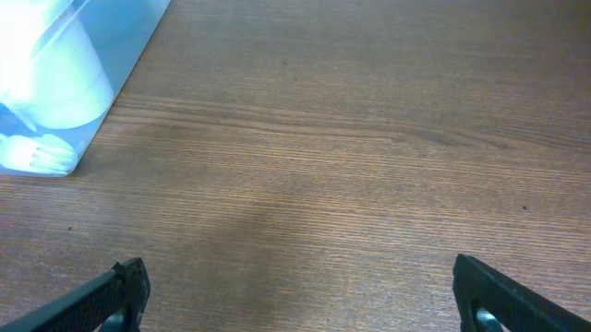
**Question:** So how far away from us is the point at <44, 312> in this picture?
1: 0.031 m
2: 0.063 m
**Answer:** 2

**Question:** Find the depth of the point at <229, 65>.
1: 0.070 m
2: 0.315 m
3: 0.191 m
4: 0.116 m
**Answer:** 2

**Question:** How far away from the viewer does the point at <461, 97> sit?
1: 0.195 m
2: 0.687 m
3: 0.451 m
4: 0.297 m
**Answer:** 4

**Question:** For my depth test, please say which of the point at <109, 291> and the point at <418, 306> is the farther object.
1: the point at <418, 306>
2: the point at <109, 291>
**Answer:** 1

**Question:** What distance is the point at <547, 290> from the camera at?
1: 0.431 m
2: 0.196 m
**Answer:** 2

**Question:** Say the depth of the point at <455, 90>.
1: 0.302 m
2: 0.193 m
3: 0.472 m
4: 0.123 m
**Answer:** 1

